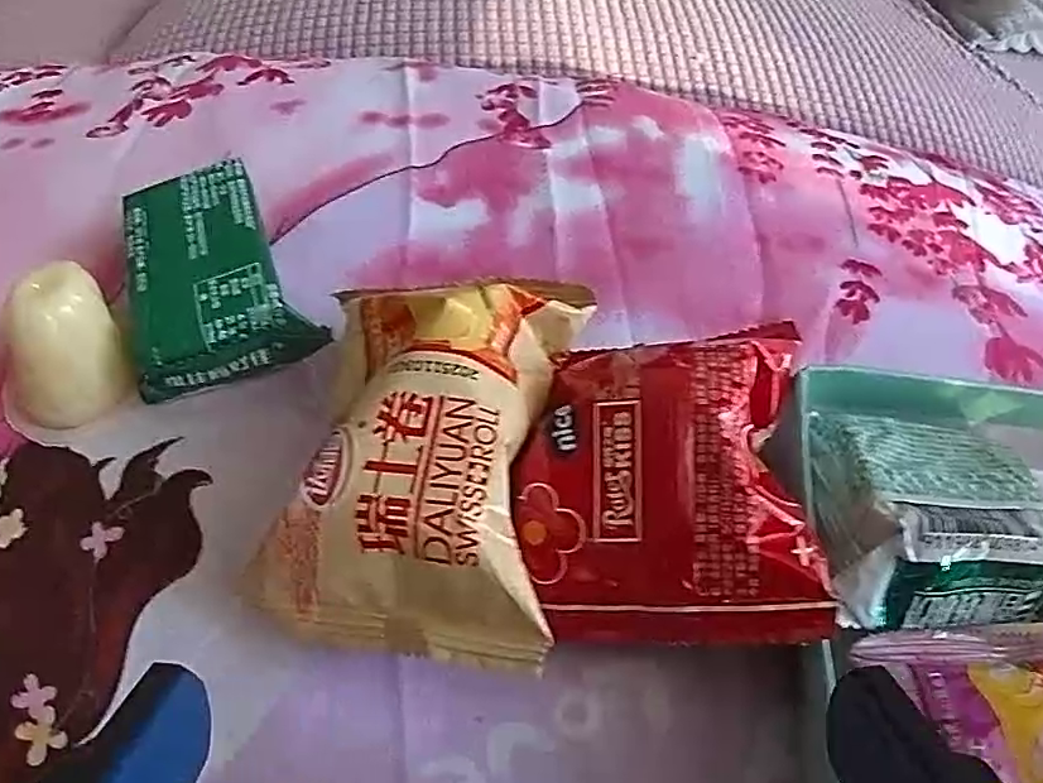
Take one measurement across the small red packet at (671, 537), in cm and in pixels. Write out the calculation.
Actual size ≈ 6.1 cm
Endpoints: (645, 347), (686, 642)
Apparent size = sqrt((686 - 645)^2 + (642 - 347)^2) = 298 px
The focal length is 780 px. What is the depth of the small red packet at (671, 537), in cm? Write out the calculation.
Distance = focal length * actual size / apparent size = 780 * 6.1 / 298 = 16.0 cm
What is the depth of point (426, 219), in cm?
23.6
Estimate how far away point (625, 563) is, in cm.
14.9
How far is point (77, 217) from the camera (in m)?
0.227
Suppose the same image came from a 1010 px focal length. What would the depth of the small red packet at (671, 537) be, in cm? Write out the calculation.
Distance = focal length * actual size / apparent size = 1010 * 6.1 / 298 = 20.7 cm
